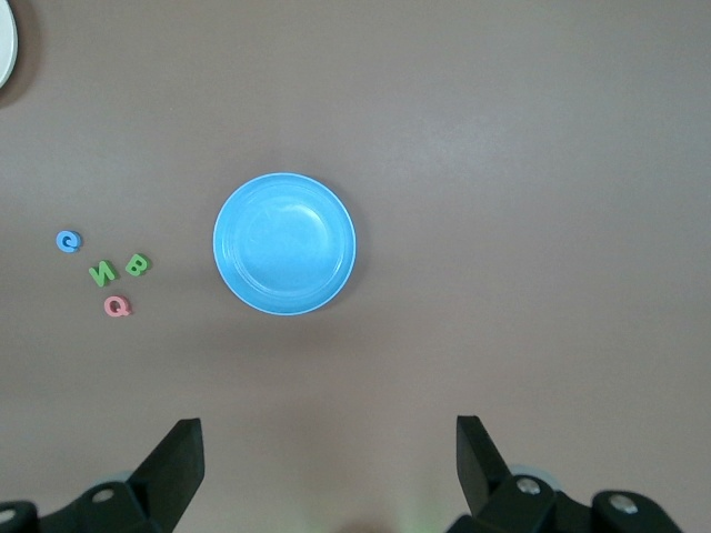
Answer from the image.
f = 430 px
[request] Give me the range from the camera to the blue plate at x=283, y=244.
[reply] 61.4 cm
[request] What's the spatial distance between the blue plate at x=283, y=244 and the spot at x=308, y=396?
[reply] 23.5 cm
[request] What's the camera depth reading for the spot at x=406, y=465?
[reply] 66.4 cm
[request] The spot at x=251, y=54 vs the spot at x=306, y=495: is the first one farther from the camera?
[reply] Nope
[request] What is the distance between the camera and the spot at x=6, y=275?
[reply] 64.6 cm
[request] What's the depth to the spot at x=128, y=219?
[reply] 62.4 cm
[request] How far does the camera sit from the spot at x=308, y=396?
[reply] 65.4 cm
